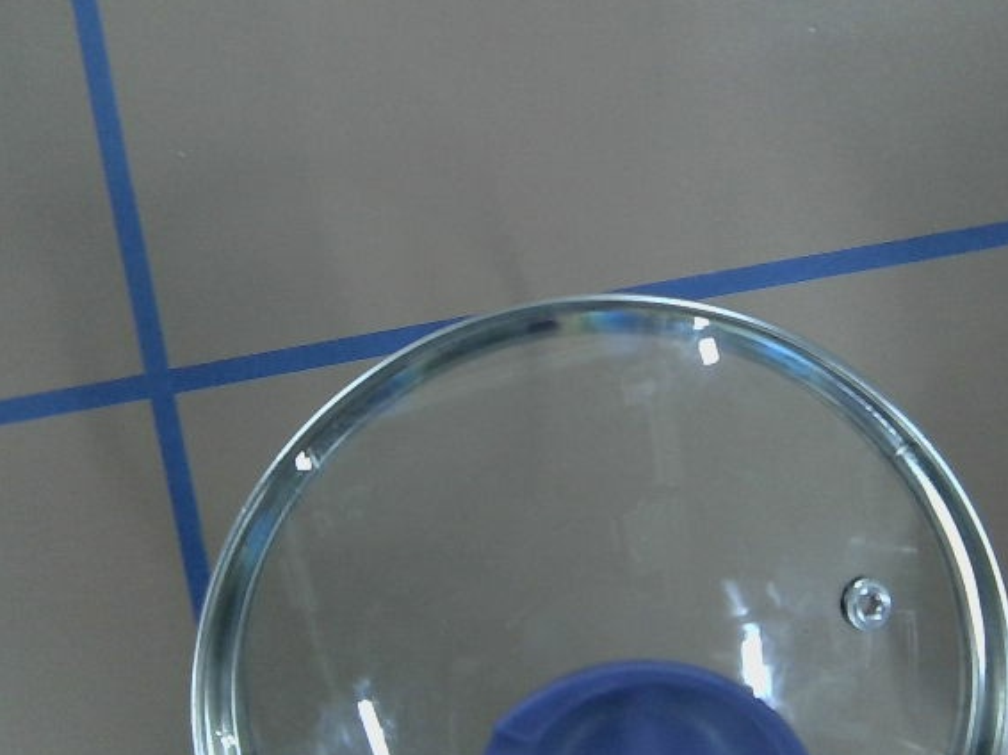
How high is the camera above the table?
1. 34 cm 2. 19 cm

1

